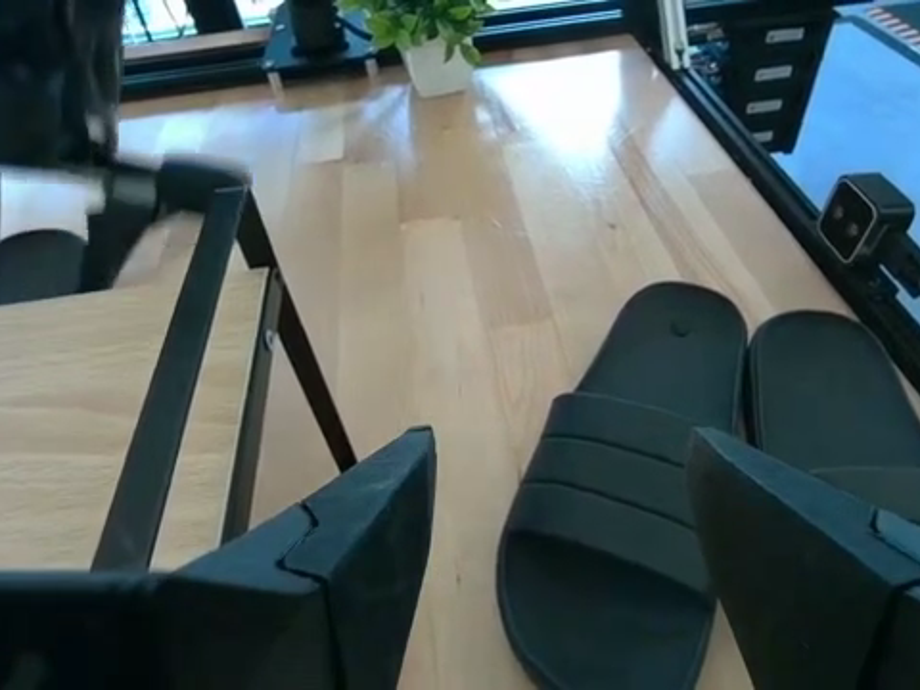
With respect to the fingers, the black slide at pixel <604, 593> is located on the right.
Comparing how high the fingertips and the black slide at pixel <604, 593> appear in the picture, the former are higher.
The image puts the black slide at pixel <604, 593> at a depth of 0.263 meters.
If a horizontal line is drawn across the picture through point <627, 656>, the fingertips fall above it.
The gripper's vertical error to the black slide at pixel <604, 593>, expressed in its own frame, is 0.132 meters down.
